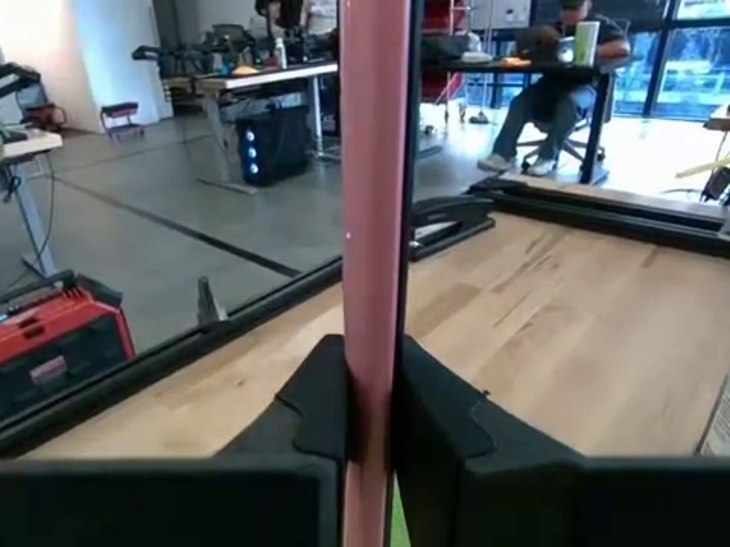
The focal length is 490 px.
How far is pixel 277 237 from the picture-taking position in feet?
9.01

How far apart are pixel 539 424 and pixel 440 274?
8.95 inches

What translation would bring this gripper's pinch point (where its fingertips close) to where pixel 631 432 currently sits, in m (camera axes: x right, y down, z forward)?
(0.173, 0.084, 0.224)

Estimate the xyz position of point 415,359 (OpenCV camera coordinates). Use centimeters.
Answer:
(0.9, 1.6, 9.2)

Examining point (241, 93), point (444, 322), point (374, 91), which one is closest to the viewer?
point (374, 91)

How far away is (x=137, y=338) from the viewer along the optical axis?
6.148 feet

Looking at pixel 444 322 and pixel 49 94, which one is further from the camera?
pixel 49 94

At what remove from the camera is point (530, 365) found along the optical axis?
39.8 cm

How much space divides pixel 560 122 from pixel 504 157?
1.472 ft

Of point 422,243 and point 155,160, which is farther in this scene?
point 155,160

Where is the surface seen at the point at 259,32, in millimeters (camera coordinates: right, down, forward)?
(-811, -1840, 3706)

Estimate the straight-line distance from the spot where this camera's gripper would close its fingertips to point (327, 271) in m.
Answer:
0.42

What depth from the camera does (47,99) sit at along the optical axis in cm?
522.2

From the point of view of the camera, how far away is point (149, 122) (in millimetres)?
5303

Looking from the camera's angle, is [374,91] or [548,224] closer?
[374,91]

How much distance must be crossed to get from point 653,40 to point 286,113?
8.877 ft

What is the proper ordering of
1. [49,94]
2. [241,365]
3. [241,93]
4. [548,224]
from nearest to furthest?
[241,365] → [548,224] → [241,93] → [49,94]

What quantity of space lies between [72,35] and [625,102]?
506.9 cm

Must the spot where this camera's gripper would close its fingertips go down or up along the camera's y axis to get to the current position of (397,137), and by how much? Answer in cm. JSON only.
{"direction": "up", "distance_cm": 4.0}

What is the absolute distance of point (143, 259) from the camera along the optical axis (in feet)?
8.35

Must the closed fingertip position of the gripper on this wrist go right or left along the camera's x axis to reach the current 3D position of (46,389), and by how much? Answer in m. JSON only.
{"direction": "left", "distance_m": 0.923}

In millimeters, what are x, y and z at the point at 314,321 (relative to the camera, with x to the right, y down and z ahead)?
(-49, 45, 461)

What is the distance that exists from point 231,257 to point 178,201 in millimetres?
1161

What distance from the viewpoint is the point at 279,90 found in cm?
373.4

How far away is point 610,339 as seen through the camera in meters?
0.43

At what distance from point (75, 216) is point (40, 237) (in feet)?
3.13

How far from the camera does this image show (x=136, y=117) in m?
5.13
